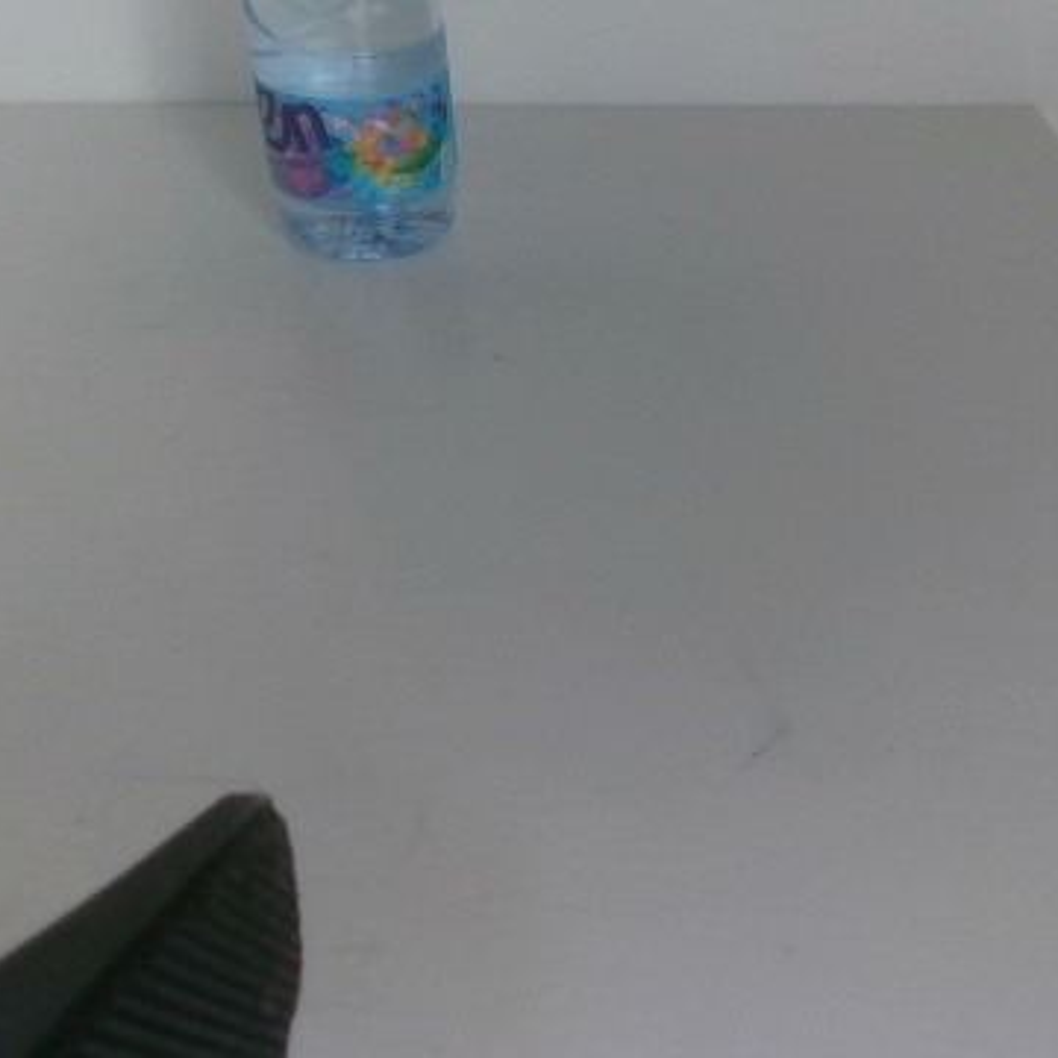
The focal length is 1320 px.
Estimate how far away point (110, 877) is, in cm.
26.6
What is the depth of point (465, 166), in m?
0.55
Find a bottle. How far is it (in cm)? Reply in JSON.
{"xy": [351, 54], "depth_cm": 43.5}
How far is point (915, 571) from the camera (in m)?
0.35
